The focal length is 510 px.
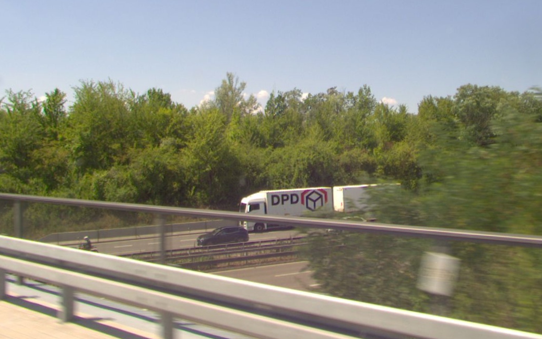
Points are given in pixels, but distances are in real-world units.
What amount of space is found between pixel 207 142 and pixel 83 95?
1509cm

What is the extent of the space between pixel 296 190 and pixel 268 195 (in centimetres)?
305

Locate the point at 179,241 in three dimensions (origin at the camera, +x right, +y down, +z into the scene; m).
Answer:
(-0.77, 0.58, 4.46)

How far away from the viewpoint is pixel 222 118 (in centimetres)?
6798

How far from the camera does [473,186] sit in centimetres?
811

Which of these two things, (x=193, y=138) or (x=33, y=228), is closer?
(x=33, y=228)

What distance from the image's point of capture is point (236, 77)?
248 ft

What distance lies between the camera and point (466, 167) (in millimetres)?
7845

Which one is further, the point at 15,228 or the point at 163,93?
the point at 163,93

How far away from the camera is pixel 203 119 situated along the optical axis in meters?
58.4

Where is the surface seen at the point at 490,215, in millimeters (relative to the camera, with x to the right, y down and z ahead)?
(3516, 708, 7958)

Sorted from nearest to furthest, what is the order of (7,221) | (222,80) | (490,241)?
(7,221) < (490,241) < (222,80)

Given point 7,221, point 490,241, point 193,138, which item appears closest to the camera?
point 7,221

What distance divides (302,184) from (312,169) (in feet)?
9.89

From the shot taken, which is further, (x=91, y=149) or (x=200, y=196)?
(x=91, y=149)

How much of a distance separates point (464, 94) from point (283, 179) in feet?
112

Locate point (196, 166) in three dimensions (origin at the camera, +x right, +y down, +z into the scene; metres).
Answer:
(-8.06, -0.33, 57.27)

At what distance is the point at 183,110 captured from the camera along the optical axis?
63.5 metres

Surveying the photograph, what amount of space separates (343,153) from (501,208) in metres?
59.7

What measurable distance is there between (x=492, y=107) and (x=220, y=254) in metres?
56.3

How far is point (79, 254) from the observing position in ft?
16.5

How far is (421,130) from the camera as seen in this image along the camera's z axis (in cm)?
7155

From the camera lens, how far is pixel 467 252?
7.58 metres
